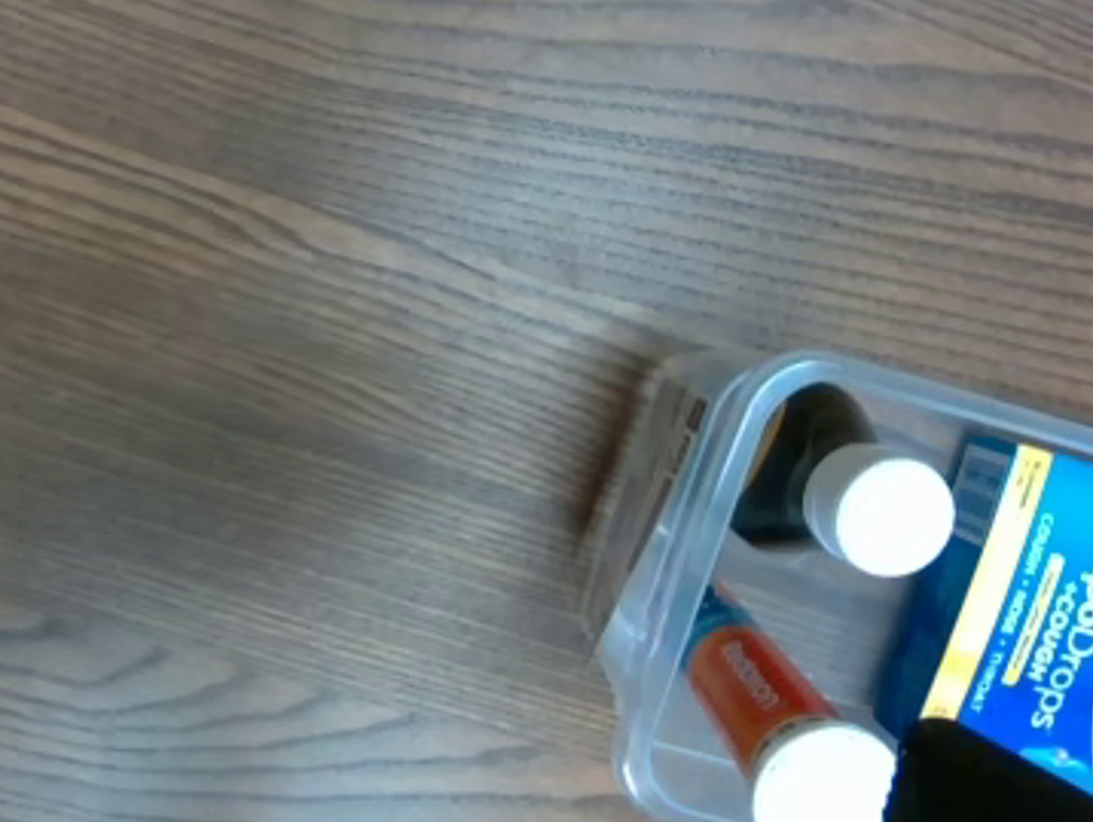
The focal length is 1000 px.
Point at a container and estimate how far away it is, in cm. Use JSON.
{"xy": [825, 609], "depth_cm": 36.6}
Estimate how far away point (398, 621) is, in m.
0.35
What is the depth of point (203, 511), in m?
0.34
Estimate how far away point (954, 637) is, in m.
0.34
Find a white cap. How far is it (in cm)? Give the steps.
Position in the image: (880, 511)
Endpoints: (814, 477), (945, 542)
Apparent size = √((945 - 814)² + (542 - 477)²) = 146 px
Real size ≈ 3.4 cm
Distance from the camera = focal length · real size / apparent size = 1000 · 3.4 / 146 = 23.3 cm
